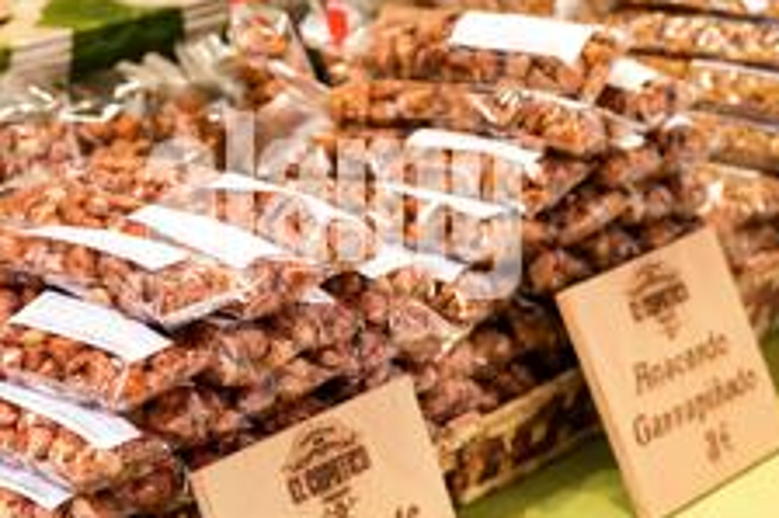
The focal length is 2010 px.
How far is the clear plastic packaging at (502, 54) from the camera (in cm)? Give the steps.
Edge pixels: (359, 36), (618, 61)
True size ≈ 20.9 cm
Size in the image = √((618 - 359)² + (61 - 36)²) = 260 px
Depth = focal length · true size / size in the image = 2010 · 20.9 / 260 = 161.6 cm
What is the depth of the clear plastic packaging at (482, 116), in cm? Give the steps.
Edge pixels: (330, 93), (633, 134)
True size ≈ 23.8 cm
Size in the image = √((633 - 330)² + (134 - 93)²) = 306 px
Depth = focal length · true size / size in the image = 2010 · 23.8 / 306 = 156.3 cm
